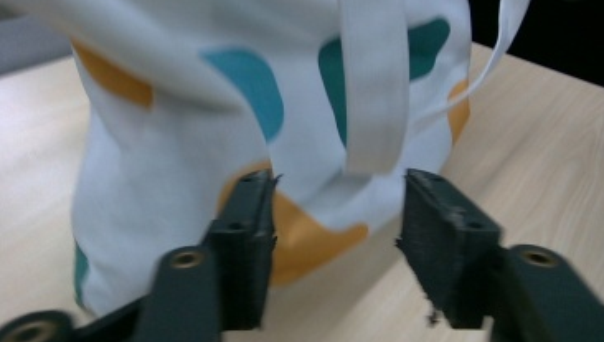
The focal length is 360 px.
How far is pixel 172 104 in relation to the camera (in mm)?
137

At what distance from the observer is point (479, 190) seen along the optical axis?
1.021ft

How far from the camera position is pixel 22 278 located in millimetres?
228

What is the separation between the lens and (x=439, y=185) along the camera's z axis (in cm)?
9.1

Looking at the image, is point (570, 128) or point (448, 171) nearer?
point (448, 171)

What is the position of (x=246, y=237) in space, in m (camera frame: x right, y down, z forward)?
(-0.011, 0.013, 0.073)

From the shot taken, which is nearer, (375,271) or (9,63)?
(375,271)

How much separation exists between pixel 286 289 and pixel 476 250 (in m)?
0.180

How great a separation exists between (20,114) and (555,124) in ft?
1.841

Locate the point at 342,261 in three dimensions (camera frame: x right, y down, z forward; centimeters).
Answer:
(2.9, 6.4, 25.2)

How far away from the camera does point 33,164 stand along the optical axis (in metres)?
0.303

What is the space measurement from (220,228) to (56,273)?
0.218 metres

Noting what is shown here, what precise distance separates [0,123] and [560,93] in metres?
0.626

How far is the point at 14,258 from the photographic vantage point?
238 millimetres

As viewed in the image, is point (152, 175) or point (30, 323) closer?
point (30, 323)

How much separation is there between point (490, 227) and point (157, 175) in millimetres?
122

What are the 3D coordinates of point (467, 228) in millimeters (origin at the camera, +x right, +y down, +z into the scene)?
(33, 12, 71)

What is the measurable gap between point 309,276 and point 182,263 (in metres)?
0.184

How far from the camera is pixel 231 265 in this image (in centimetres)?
7.4

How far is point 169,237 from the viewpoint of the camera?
5.74 inches

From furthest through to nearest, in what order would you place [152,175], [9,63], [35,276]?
[9,63], [35,276], [152,175]

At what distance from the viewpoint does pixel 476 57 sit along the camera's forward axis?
515mm

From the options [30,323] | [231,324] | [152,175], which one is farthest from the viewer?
[152,175]
